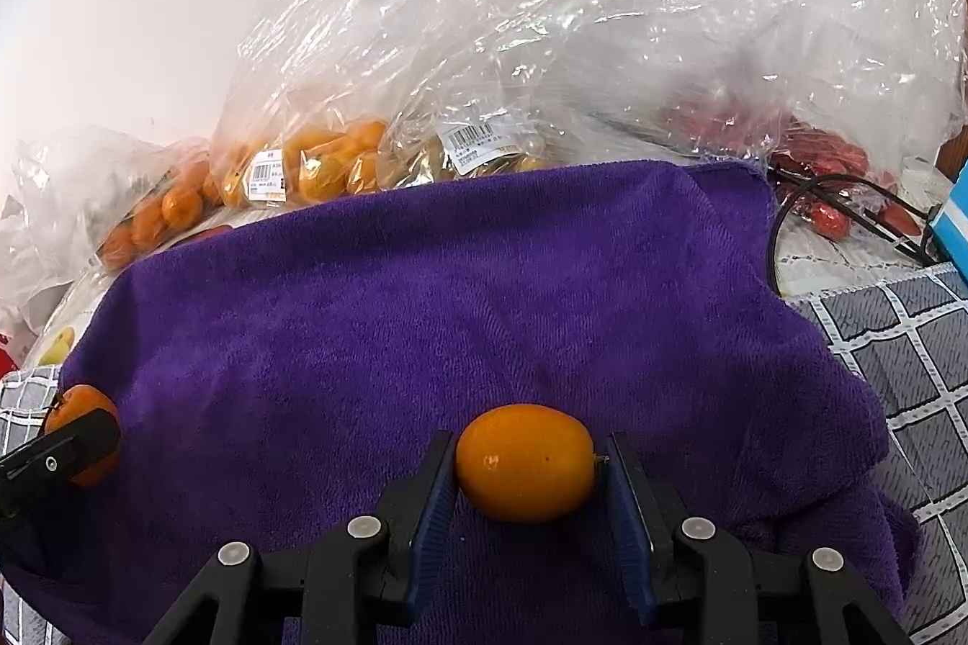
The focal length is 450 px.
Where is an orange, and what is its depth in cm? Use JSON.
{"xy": [524, 459], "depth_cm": 10.0}
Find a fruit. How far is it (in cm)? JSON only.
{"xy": [181, 203], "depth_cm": 27.7}
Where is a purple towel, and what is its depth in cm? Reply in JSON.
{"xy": [284, 365], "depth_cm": 16.6}
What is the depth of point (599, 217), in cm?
18.7
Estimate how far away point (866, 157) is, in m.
0.206
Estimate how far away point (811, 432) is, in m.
0.093
